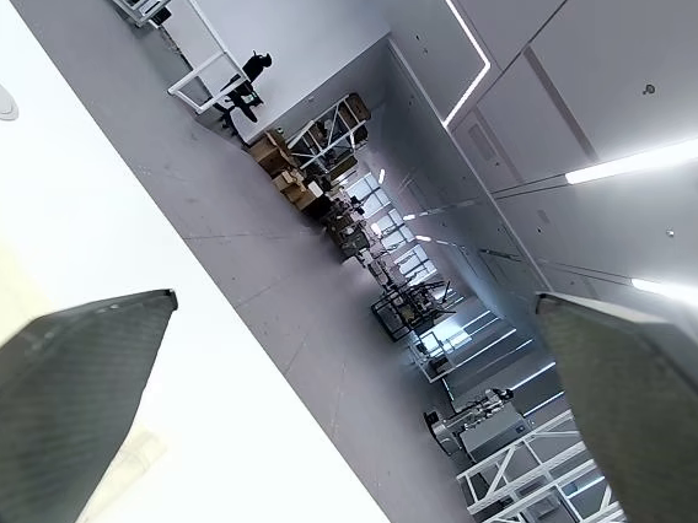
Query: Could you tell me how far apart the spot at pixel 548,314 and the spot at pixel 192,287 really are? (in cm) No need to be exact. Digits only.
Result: 37
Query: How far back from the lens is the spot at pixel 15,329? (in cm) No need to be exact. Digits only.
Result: 22
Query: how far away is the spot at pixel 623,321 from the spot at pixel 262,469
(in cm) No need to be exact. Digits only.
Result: 33
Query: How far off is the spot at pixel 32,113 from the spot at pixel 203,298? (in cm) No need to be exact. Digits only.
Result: 23
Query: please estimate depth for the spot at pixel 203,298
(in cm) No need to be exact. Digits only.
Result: 40
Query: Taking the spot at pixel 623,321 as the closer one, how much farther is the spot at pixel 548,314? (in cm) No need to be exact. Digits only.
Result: 3
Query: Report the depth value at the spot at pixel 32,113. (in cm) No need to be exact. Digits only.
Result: 35
